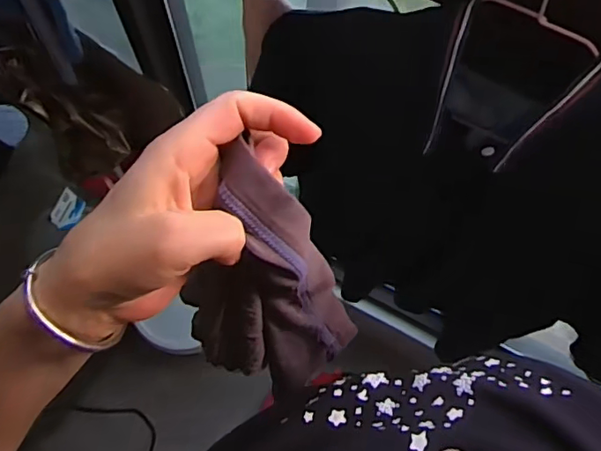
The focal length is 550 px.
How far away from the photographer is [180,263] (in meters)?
0.233

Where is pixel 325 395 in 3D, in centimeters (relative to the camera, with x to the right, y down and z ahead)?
(1.7, 11.1, 36.3)

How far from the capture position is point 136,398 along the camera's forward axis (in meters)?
1.690

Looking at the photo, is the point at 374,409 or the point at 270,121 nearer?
the point at 270,121

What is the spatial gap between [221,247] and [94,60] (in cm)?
70.3

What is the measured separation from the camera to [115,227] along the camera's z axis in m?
0.230

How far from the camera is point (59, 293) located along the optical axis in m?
0.243

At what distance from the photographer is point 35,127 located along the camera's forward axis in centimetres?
82.7

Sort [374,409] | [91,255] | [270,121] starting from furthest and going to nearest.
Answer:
[374,409], [270,121], [91,255]

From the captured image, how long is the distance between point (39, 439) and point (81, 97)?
1.026 metres

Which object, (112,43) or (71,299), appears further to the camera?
(112,43)

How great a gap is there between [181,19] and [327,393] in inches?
23.94

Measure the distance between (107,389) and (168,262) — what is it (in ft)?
5.153

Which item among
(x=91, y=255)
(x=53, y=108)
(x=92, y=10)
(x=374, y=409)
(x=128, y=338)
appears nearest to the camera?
(x=91, y=255)

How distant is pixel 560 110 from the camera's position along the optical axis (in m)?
0.404

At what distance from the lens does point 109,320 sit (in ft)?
0.856

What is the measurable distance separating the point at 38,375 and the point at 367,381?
20.0 cm

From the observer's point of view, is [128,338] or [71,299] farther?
[128,338]

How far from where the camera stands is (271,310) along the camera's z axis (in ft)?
1.131

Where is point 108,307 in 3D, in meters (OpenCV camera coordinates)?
(-0.087, 0.037, 0.251)

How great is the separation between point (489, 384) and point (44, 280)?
24.6cm

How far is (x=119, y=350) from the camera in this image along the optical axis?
64.21 inches

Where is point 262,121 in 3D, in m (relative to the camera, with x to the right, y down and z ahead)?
(-0.018, -0.049, 0.258)
